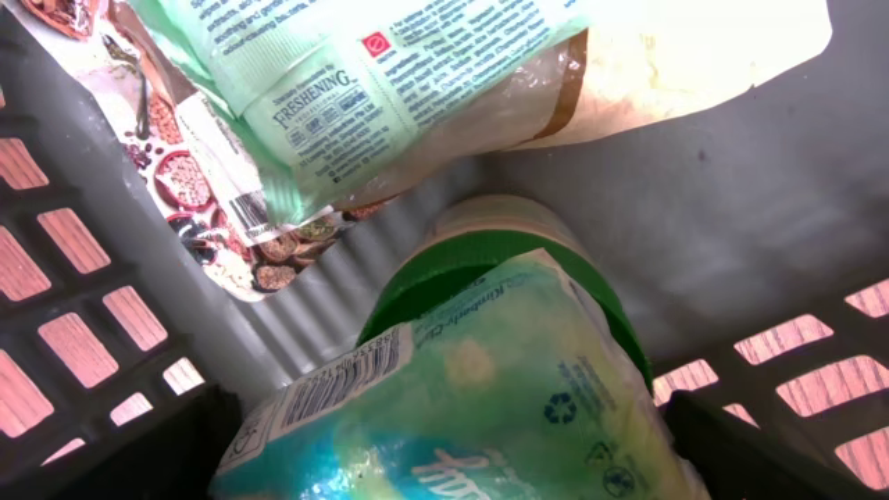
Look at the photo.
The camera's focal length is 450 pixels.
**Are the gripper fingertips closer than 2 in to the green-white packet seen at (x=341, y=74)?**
no

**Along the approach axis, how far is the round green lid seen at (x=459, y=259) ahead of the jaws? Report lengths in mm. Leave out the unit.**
17

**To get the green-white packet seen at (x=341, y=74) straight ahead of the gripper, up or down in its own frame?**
up

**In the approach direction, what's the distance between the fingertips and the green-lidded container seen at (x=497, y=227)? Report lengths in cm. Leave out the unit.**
4

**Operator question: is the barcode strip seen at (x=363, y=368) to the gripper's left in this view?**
yes

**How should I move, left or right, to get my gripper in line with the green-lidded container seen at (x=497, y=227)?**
right

